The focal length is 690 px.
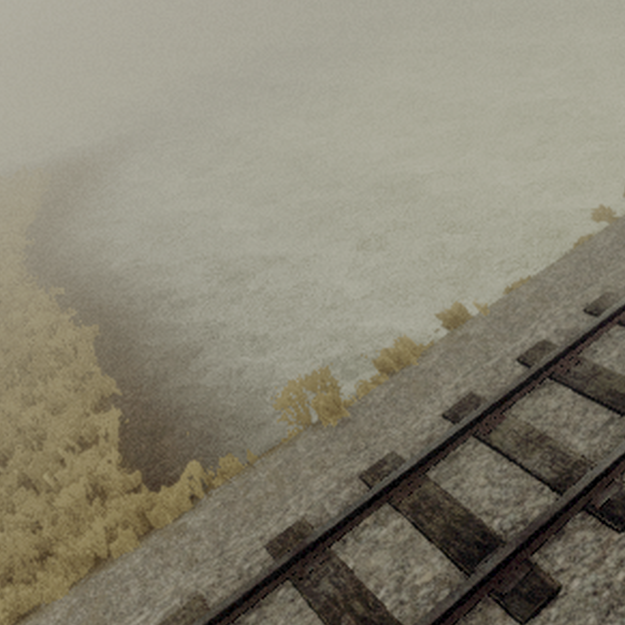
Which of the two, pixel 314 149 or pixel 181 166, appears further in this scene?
pixel 181 166

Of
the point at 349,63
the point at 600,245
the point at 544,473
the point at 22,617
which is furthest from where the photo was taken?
the point at 349,63

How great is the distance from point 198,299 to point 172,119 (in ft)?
60.6

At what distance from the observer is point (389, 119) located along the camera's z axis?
23.6 meters

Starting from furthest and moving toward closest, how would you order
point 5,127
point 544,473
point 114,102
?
point 5,127 → point 114,102 → point 544,473

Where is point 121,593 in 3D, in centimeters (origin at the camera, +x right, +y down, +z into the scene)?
(-233, 324, 886)

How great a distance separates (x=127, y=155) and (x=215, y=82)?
10.3 meters

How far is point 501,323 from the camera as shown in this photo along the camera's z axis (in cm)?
1116

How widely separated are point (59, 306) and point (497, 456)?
40.1 feet

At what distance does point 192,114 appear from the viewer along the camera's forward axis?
31.1 metres

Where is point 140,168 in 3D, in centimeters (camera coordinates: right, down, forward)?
(-678, -570, 2597)

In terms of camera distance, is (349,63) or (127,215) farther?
(349,63)

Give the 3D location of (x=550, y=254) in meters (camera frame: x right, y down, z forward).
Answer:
(4.66, -1.27, 14.07)

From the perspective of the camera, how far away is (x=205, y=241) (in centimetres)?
1854

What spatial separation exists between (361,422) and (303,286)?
18.1 ft

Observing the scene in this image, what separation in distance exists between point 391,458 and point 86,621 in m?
4.06

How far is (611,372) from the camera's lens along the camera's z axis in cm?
942

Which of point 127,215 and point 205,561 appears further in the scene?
point 127,215

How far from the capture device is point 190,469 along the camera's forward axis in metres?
10.1

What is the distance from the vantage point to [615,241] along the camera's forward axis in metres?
12.1

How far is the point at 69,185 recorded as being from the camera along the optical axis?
26478 mm

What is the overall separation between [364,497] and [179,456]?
4007 mm

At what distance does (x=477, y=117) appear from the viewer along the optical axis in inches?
852
